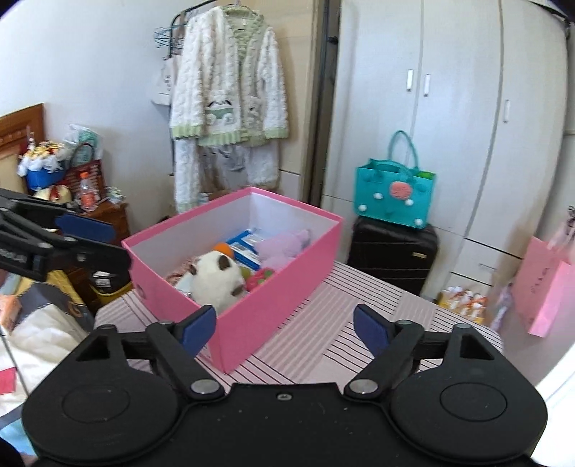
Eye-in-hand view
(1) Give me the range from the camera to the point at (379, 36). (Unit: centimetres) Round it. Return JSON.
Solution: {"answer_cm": 76}
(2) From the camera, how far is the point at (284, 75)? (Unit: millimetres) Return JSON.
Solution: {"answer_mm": 1097}
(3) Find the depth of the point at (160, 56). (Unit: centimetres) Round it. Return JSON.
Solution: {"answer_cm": 107}
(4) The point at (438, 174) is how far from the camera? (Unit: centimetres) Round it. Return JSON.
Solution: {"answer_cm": 92}
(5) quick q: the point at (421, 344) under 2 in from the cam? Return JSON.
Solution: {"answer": false}
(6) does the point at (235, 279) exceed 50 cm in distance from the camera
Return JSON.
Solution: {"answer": false}
